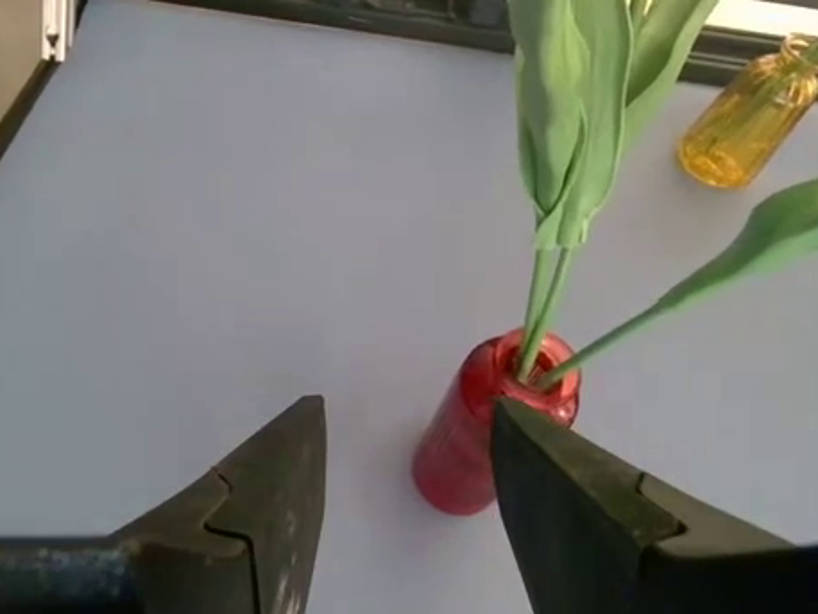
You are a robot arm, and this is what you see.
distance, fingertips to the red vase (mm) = 170
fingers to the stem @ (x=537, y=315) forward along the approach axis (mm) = 97
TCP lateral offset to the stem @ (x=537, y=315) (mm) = 53 to the right
